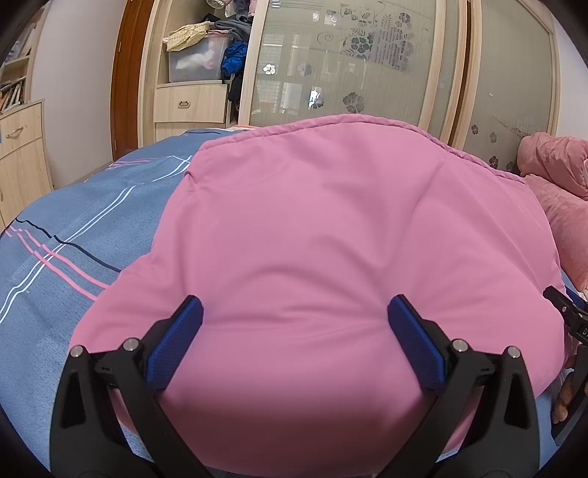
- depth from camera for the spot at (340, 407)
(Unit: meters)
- 0.082 meters.
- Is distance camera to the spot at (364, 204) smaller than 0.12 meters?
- No.
